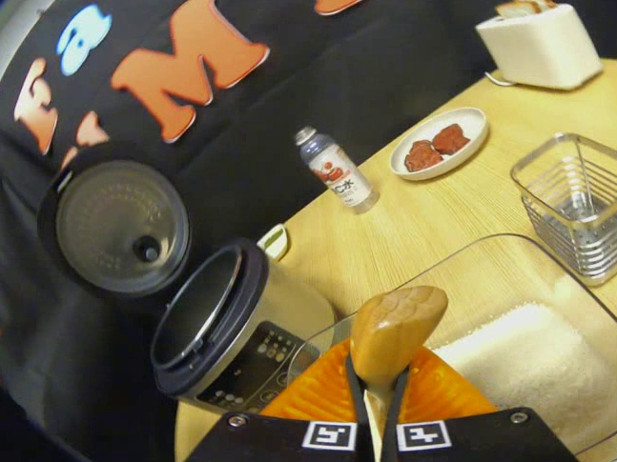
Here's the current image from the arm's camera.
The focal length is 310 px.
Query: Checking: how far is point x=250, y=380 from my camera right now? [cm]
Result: Close to 26.2 cm.
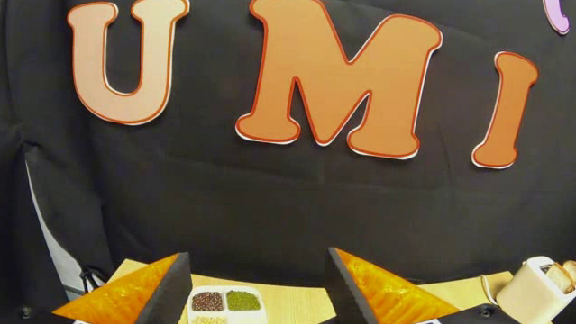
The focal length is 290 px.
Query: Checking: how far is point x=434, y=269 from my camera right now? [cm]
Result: Close to 70.1 cm.
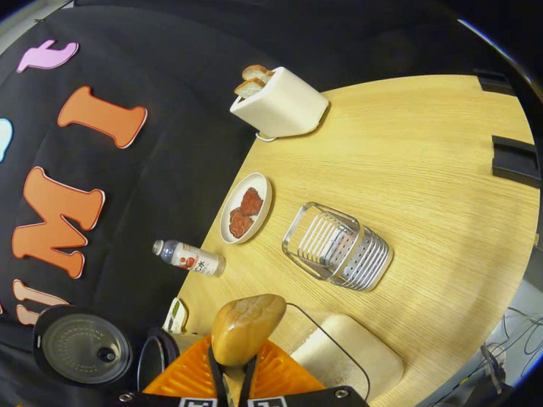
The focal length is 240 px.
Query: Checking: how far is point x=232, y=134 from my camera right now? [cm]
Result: Close to 80.6 cm.
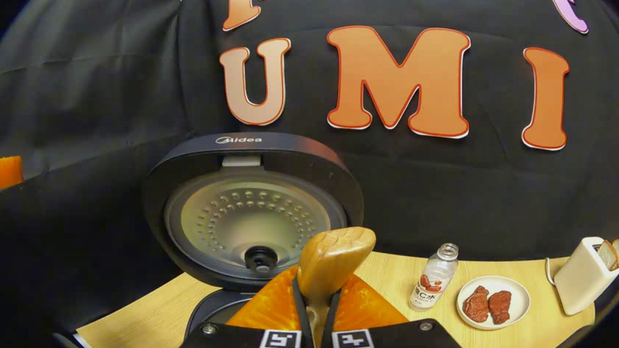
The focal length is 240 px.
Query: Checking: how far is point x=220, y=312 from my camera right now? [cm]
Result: Close to 24.2 cm.
